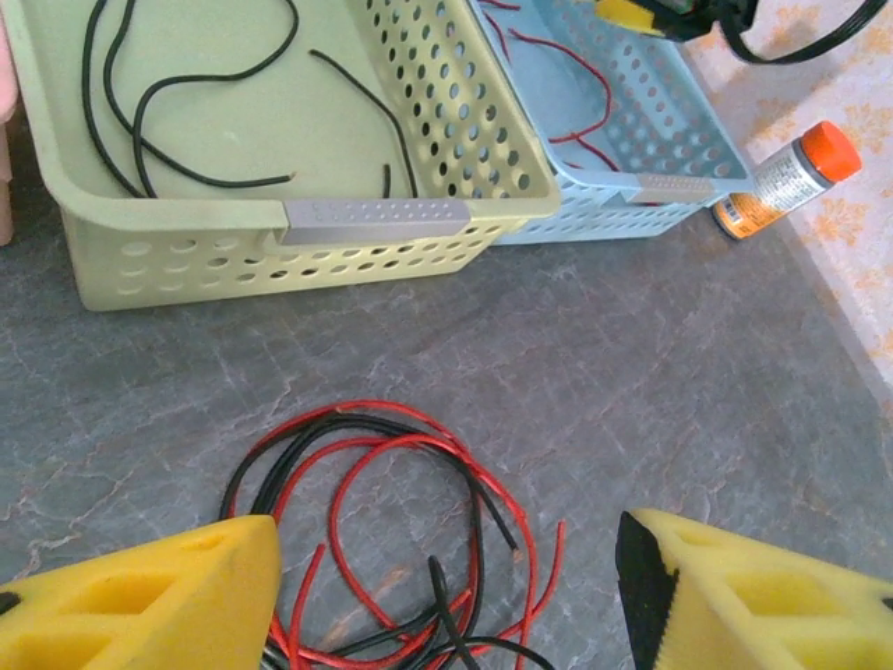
How much approach distance remains between the fingertips and the blue basket at 656,189?
Answer: 0.251 meters
Sideways adjustment for the blue basket at 656,189?
Answer: right: 0.119 meters
